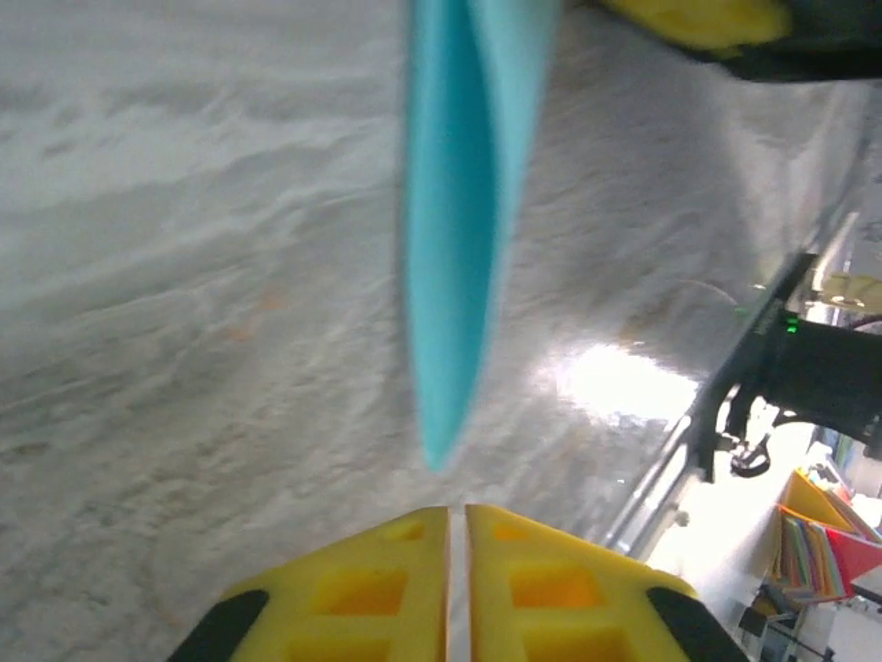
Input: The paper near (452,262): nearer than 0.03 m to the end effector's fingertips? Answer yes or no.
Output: No
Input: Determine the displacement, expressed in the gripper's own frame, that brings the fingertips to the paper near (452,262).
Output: 0.001 m to the left, 0.034 m up, 0.045 m forward
